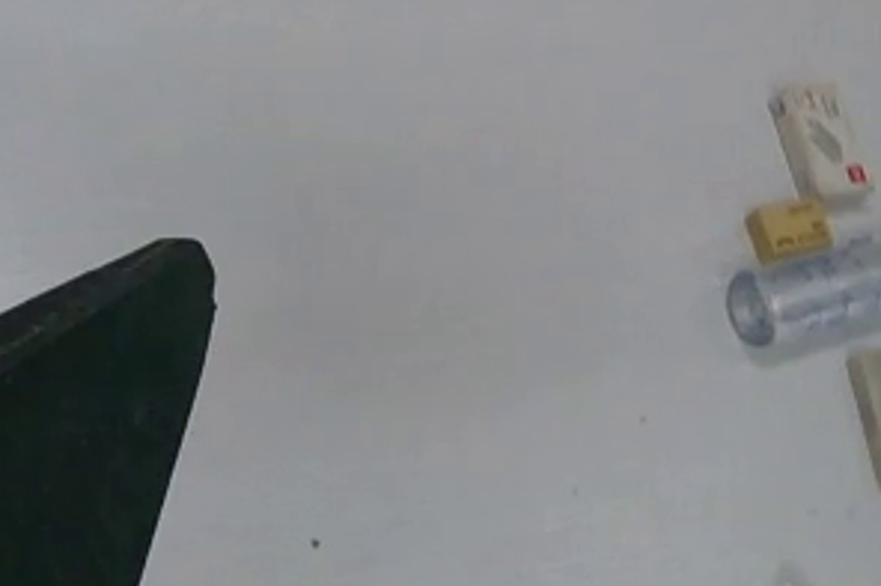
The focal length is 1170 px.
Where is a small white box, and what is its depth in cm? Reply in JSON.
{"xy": [819, 138], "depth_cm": 51.8}
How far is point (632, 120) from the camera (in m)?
0.50
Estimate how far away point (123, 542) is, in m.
0.12
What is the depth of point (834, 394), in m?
0.47
